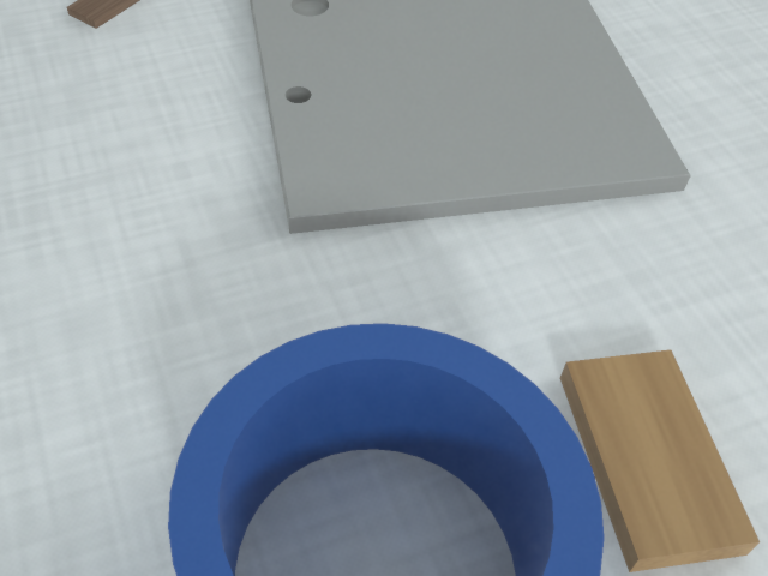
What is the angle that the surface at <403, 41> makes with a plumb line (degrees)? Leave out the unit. 90
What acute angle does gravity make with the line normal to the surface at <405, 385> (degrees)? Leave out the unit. 90
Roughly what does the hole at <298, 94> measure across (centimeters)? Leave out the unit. 1
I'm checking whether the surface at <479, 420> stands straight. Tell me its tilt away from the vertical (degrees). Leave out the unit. 0
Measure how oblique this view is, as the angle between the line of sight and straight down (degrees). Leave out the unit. 39
